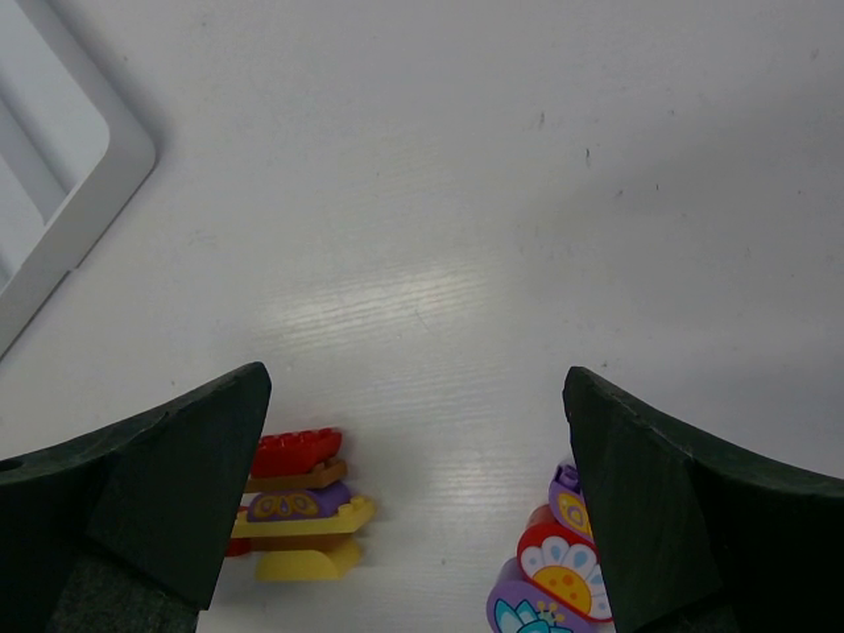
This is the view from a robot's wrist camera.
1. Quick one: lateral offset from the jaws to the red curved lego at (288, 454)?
3.4 inches left
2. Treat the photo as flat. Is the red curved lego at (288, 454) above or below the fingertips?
Below
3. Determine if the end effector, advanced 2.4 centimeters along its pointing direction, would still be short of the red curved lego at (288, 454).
Yep
